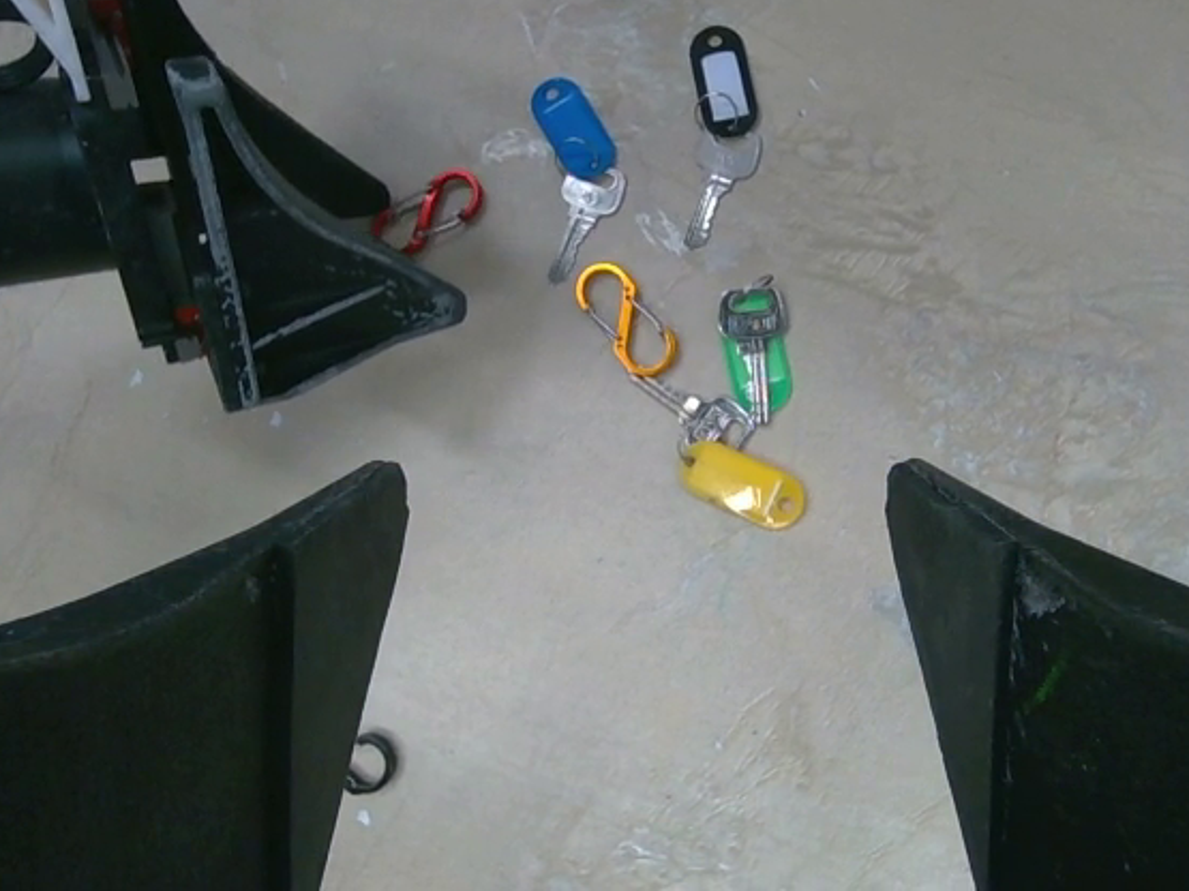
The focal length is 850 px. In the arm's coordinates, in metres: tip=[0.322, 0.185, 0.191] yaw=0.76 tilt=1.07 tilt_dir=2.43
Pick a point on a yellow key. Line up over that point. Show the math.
Yellow key: pixel (729, 478)
Spot straight below the gripper: (726, 504)
Offset right in the picture ≈ 0.001 m
Offset up in the picture ≈ 0.010 m
Picture right, in the arm's axes = (cos(yaw), sin(yaw)) = (cos(0.76), sin(0.76)) = (0.725, 0.689)
Picture up, in the arm's axes = (-sin(yaw), cos(yaw)) = (-0.689, 0.725)
Move = offset right × picture right + offset up × picture up = 0.001 × (0.725, 0.689) + 0.010 × (-0.689, 0.725) = (-0.006, 0.008) m
Target = tip + move = (0.322, 0.185) + (-0.006, 0.008) = (0.316, 0.193) m
Distance to move = √((-0.006)² + 0.008²) = 0.010 m
Lined up already (within 0.02 m)? 0.010 < 0.02, so yes
